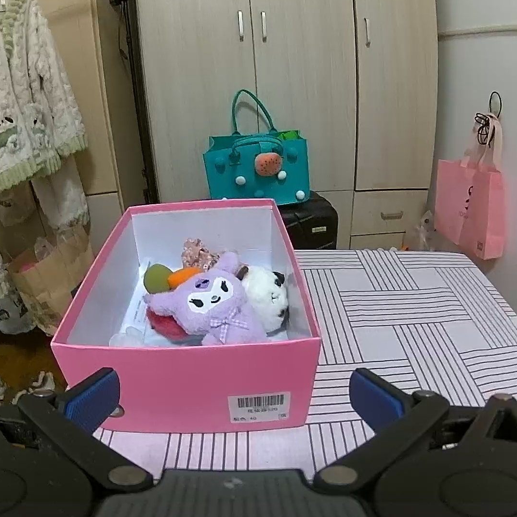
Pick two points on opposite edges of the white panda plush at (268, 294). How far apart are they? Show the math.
True size ≈ 7.0 cm
Edge pixels: (256, 266), (283, 326)
Size in pixels = √((283 - 256)² + (326 - 266)²) = 66 px
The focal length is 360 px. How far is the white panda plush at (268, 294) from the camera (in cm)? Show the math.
Depth = focal length · true size / size in pixels = 360 · 7.0 / 66 = 38.2 cm
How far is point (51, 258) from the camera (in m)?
1.022
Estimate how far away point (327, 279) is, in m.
0.490
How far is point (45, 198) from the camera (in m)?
1.102
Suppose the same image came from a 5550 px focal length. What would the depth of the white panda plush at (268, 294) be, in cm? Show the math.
Depth = focal length · true size / size in pixels = 5550 · 7.0 / 66 = 588.6 cm
